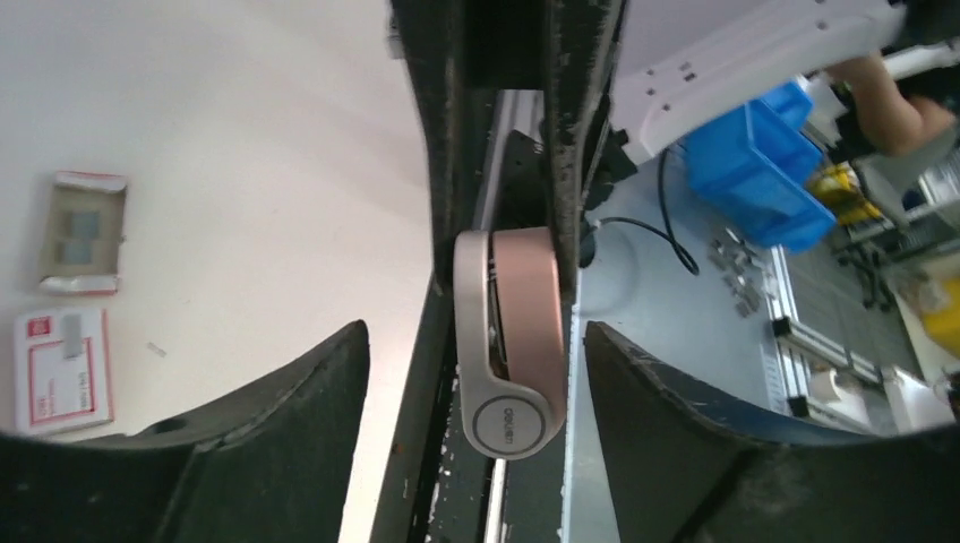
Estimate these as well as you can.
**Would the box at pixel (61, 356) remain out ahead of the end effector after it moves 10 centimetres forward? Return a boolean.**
false

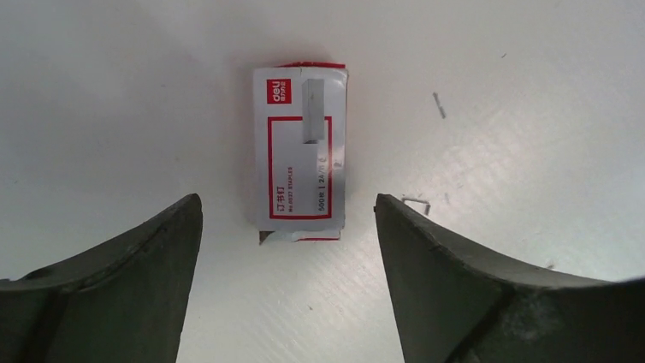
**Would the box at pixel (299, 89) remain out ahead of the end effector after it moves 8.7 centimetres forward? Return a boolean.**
false

